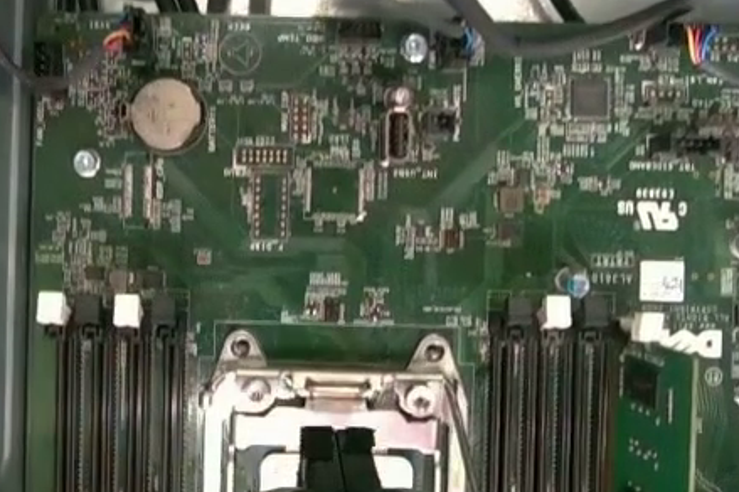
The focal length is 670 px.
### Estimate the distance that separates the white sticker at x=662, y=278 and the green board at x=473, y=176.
6.3 centimeters

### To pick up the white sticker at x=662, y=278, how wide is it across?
1.3 centimeters

